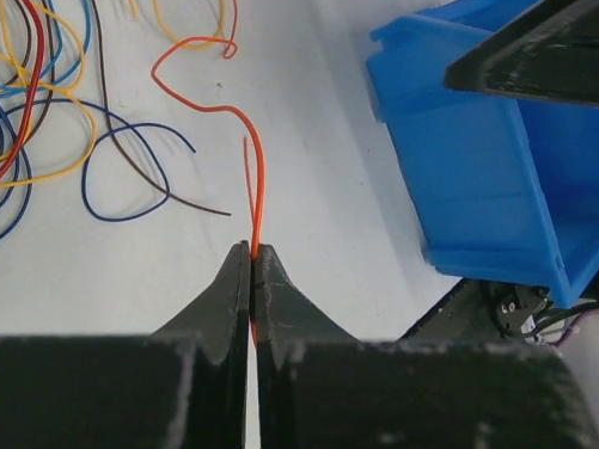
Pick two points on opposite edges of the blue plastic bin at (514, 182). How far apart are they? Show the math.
Real size ≈ 25.2 cm
Edges: (456, 1), (558, 303)
Size in the image = √((558 − 456)² + (303 − 1)²) = 319 px
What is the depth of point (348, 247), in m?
0.370
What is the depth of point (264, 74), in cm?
33.6
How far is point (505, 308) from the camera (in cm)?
46.3
